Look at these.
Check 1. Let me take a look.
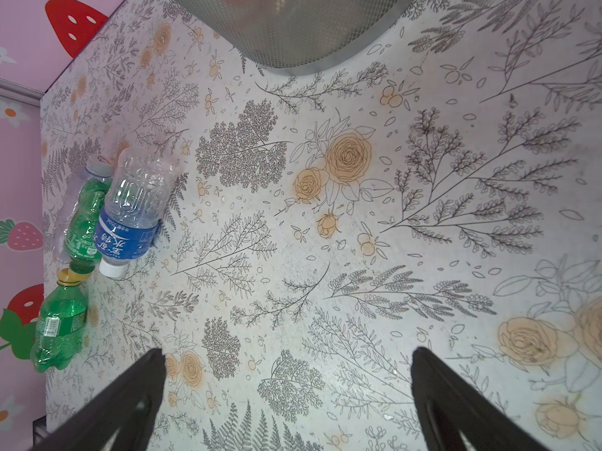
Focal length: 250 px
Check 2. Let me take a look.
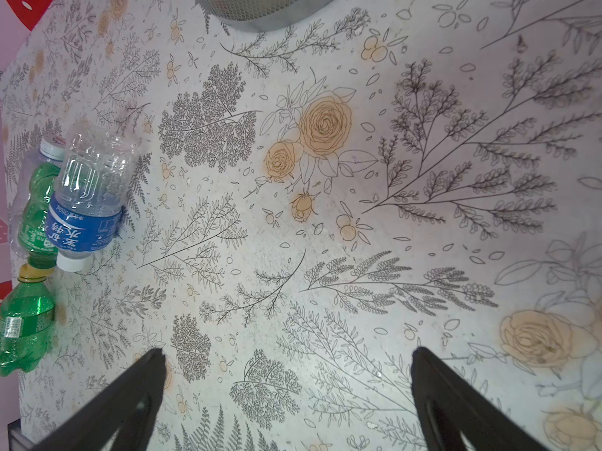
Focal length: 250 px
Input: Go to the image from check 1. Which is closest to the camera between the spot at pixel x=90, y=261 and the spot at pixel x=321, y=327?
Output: spot at pixel x=321, y=327
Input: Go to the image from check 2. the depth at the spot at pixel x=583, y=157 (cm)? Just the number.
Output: 12.2
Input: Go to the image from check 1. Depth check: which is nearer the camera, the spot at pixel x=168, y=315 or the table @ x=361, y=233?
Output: table @ x=361, y=233
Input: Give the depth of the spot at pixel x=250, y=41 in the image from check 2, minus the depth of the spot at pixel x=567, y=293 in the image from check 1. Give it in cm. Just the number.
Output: 5.5
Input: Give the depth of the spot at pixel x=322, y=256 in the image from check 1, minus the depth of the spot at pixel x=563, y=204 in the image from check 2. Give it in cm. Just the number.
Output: 9.7
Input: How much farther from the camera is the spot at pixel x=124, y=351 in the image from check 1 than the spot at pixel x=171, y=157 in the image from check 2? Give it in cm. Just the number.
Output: 12.3
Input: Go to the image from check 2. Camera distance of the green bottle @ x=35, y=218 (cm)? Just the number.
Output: 28.8
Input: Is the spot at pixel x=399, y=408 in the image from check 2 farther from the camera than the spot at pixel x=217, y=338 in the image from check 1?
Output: No
